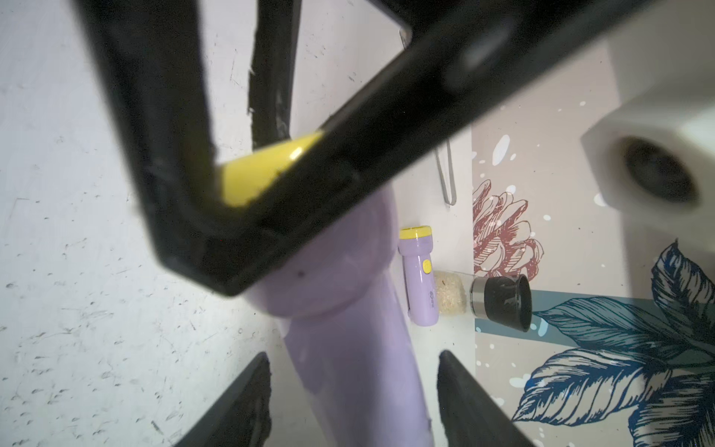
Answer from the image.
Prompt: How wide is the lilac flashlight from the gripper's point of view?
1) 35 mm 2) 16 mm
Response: 1

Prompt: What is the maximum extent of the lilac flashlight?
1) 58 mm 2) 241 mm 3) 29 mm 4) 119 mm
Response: 4

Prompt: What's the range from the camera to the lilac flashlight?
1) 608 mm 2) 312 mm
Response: 2

